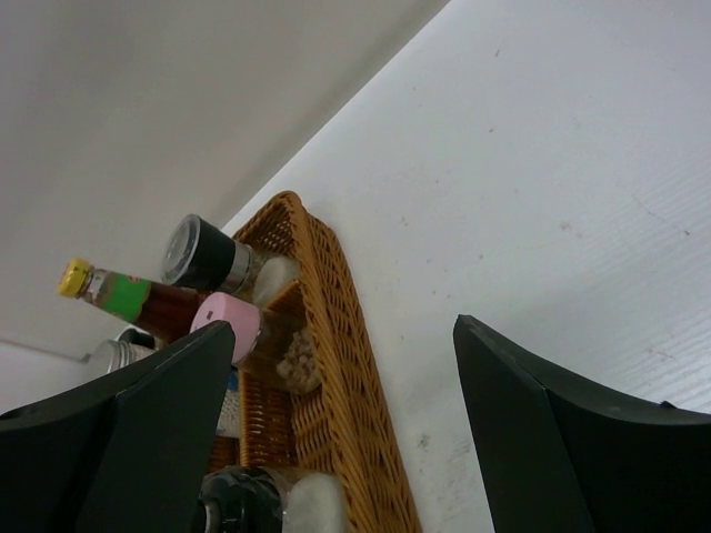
measured depth of point column 177, row 209 ... 0.68 m
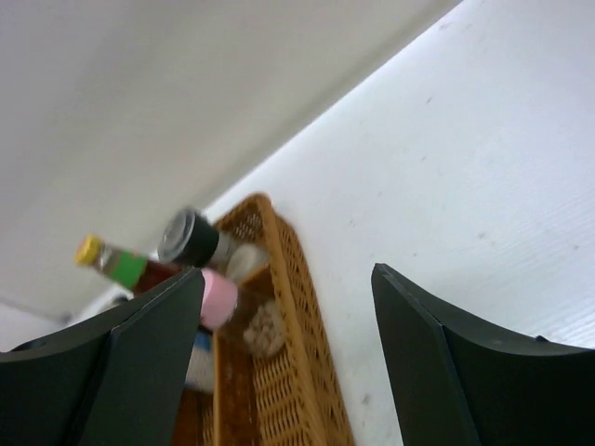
measured depth of point column 125, row 122 ... 0.58 m
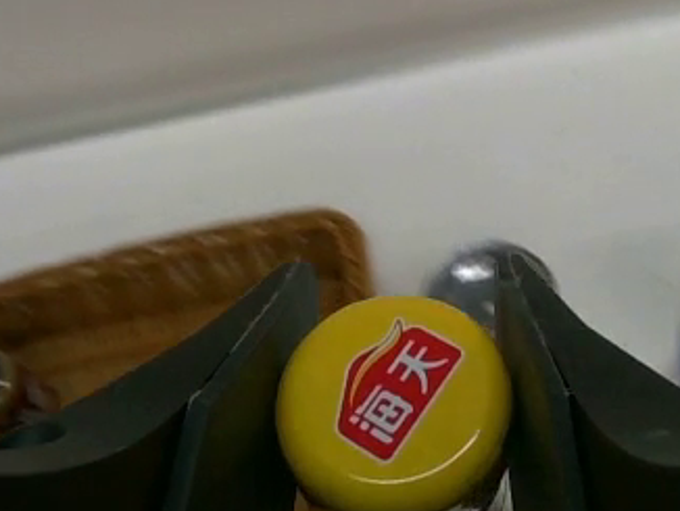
measured depth of point column 643, row 297 ... 0.49 m
